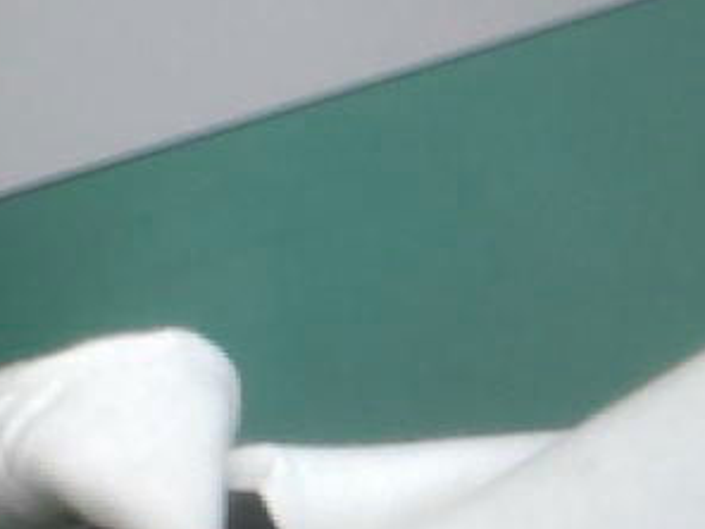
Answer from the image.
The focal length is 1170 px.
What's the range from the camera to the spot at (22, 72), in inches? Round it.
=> Approx. 17in
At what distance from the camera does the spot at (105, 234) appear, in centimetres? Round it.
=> Approx. 40cm
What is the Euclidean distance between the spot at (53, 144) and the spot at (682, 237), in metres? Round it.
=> Approx. 0.22m
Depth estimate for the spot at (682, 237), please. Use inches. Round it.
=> Approx. 17in
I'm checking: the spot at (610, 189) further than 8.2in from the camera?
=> Yep
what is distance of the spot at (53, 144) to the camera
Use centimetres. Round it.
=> Approx. 42cm
